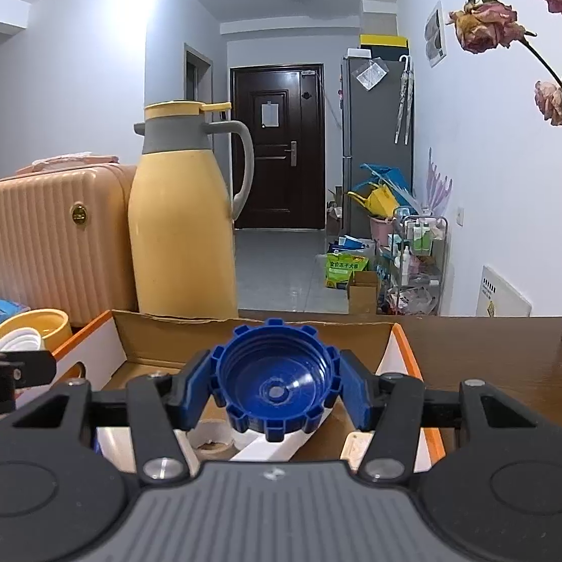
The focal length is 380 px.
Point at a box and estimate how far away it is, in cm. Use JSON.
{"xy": [363, 287], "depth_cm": 210.0}
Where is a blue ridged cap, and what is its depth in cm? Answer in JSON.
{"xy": [275, 378], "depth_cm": 13.9}
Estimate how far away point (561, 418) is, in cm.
28.7
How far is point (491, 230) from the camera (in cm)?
129.0
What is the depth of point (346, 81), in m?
2.645
